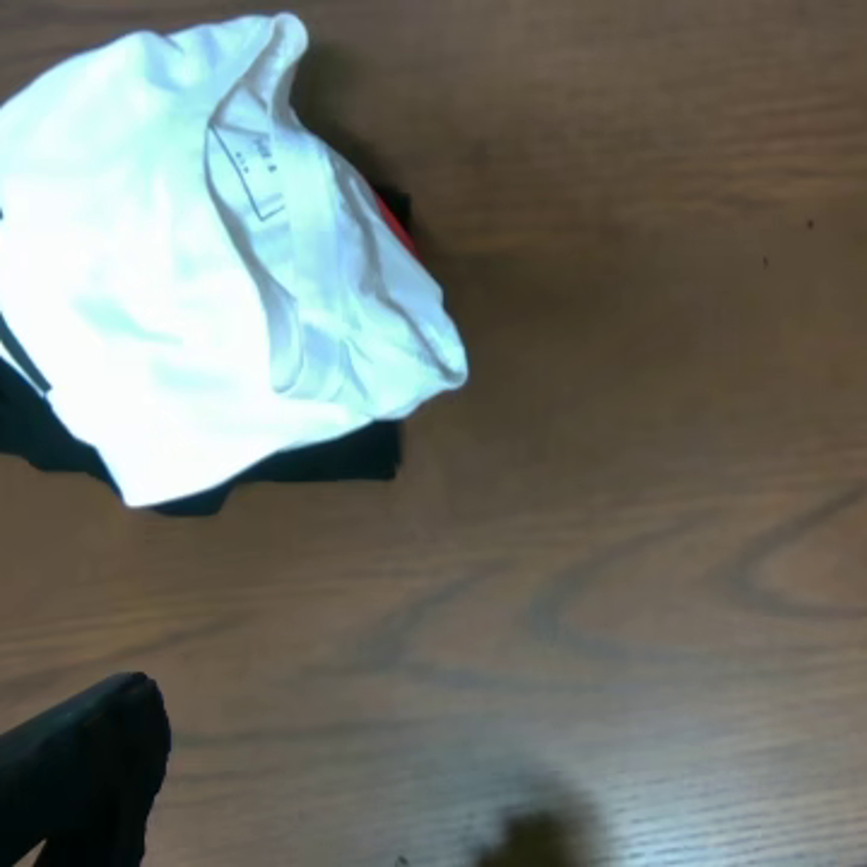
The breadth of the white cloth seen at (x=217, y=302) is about 17.1 cm.
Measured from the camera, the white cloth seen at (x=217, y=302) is 34.3 cm away.
